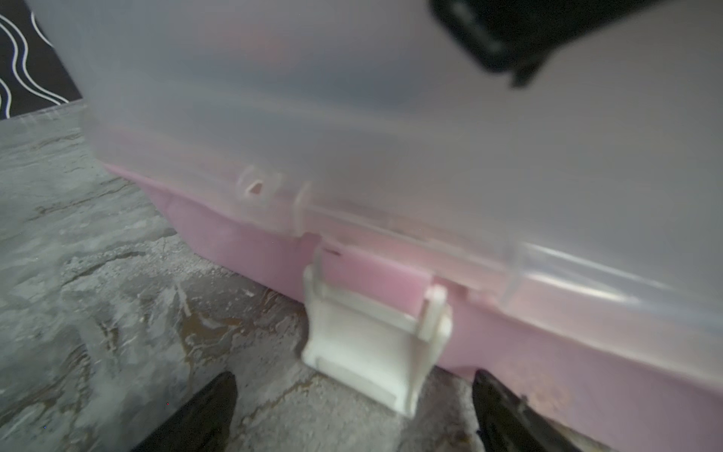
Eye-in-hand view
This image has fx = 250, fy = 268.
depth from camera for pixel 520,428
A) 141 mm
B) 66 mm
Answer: B)
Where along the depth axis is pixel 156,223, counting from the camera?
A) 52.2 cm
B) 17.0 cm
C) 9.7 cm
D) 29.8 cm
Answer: B)
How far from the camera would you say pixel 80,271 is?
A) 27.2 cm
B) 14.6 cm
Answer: B)
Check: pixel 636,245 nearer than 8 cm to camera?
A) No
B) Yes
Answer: B)
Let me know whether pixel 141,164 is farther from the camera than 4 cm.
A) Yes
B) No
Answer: A)
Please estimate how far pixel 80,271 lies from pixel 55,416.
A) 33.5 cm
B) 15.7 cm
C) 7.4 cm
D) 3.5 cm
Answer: C)
